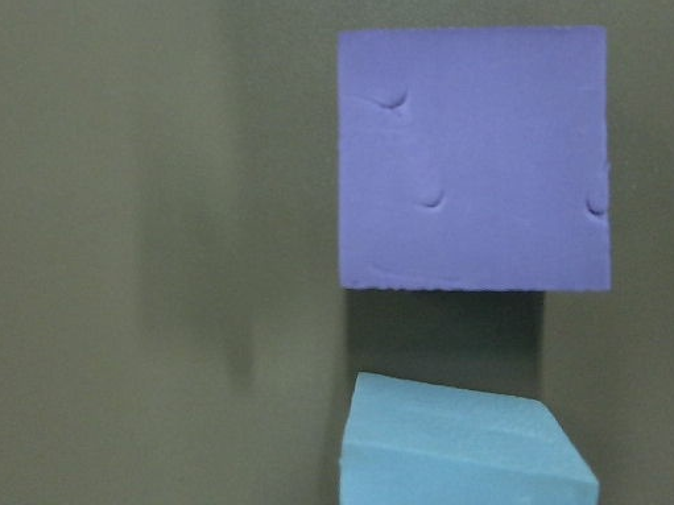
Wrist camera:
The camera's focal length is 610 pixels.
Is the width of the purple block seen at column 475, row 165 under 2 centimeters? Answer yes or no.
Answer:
no
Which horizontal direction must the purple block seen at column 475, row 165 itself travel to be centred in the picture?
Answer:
left
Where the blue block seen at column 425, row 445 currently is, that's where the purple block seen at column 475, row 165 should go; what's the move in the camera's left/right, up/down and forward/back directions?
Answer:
left 1.1 centimeters, then down 6.5 centimeters, then forward 0.5 centimeters
